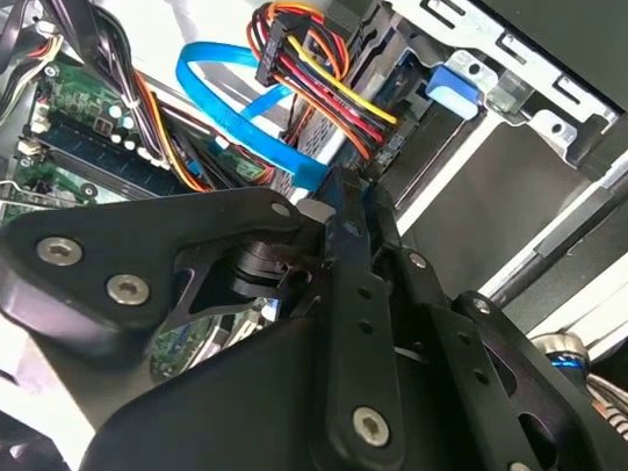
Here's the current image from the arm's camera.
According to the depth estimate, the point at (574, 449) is 8.6cm from the camera.
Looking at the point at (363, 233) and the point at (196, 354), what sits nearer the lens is the point at (363, 233).
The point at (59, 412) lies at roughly 6.6cm from the camera.
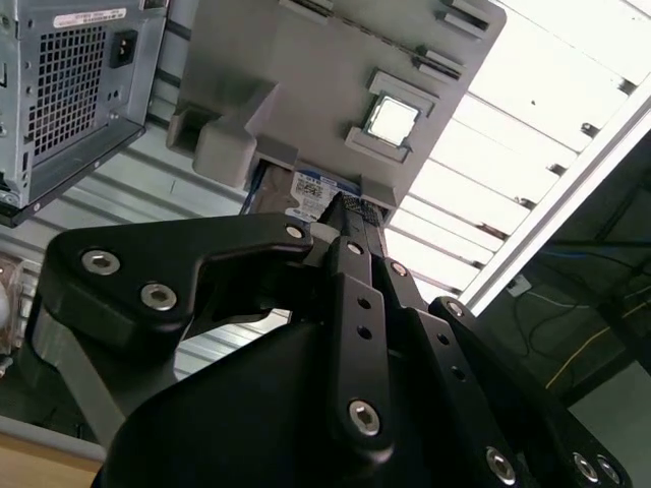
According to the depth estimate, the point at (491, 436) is 7.0cm from the camera.
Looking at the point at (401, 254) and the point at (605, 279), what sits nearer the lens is the point at (401, 254).
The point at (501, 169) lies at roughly 36.9cm from the camera.
